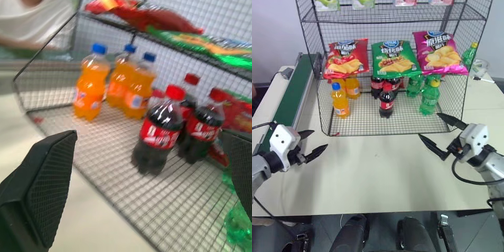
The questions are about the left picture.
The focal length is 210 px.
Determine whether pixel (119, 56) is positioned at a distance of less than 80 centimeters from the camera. Yes.
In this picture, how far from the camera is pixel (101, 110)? 52.0 centimeters.
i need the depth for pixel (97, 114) 48.5 centimeters.
